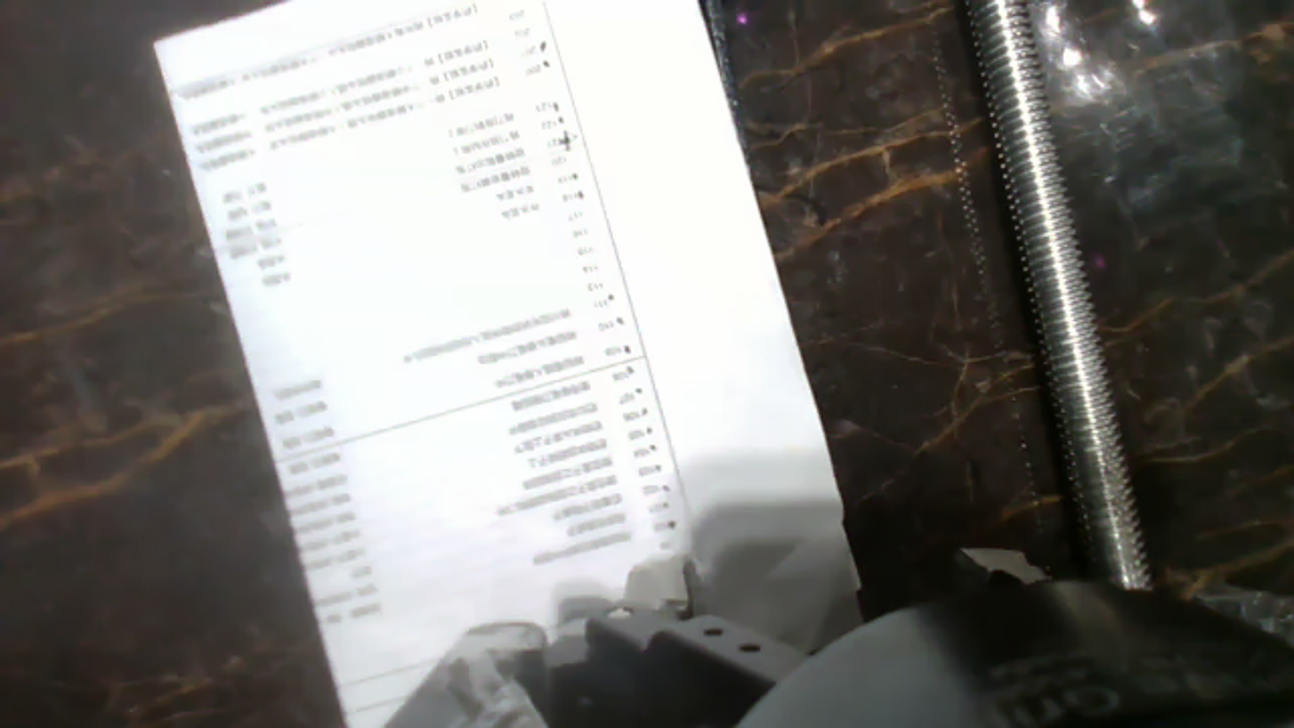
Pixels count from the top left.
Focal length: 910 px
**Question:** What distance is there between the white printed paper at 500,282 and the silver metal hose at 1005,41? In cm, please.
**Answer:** 15.8 centimetres

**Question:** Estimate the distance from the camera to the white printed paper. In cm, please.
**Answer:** 26.1 centimetres

